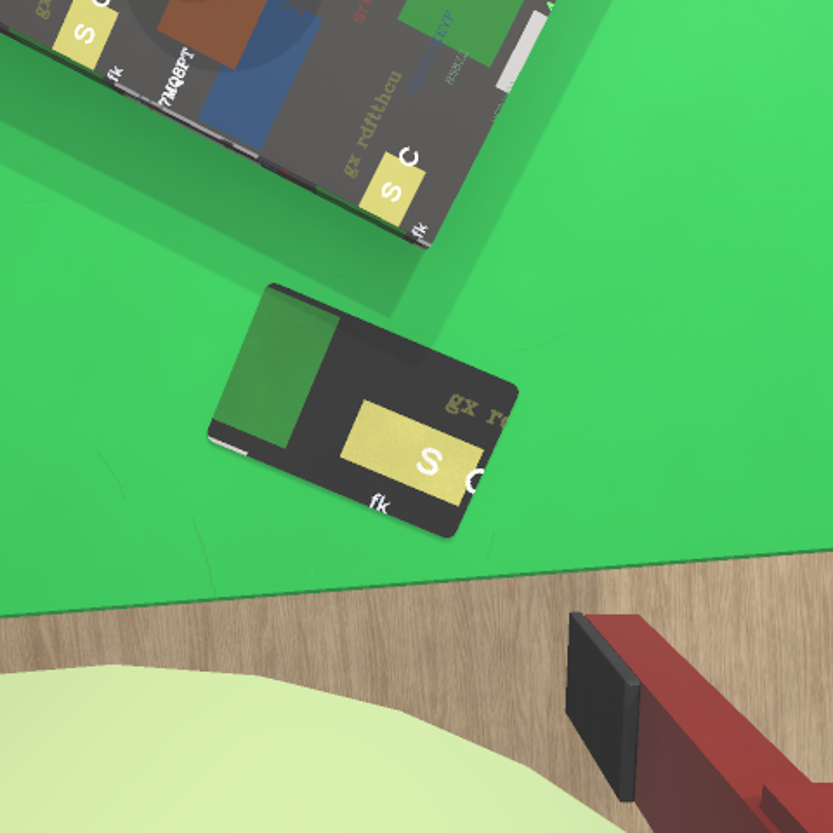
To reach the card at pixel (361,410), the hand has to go right.
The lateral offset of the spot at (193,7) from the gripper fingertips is 0.02 m left.
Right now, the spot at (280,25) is 0.18 m from the gripper tips.
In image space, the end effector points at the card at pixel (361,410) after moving up.
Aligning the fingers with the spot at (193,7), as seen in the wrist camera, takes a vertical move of 0.14 m up.
